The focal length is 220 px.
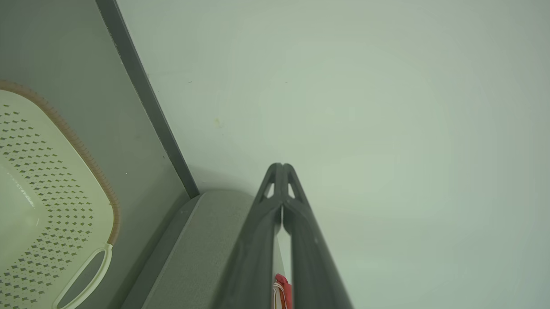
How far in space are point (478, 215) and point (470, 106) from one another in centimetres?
26.2

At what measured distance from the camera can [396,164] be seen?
1.352 ft

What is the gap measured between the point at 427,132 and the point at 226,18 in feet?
1.289

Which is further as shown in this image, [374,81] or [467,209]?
[467,209]

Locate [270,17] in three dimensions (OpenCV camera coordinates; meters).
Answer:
(-0.007, -0.215, 0.345)

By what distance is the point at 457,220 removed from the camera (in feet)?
1.468

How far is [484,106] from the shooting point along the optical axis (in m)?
0.327

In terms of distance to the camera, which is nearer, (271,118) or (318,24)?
(318,24)

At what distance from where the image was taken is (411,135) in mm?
381

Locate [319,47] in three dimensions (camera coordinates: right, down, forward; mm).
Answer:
(73, -172, 353)

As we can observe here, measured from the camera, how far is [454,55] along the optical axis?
1.005ft

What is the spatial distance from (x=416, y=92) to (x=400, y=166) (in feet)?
0.463

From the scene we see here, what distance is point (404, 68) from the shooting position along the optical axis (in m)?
0.334

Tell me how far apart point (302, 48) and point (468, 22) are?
0.232 meters

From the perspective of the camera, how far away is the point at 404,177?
42.3cm

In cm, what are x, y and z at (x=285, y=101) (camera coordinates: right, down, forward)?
(2.1, -9.9, 40.6)

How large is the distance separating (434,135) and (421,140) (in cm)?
2.2

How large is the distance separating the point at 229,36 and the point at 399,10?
26.3 centimetres

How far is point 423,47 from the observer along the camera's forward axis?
12.36 inches

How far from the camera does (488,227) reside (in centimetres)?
45.0
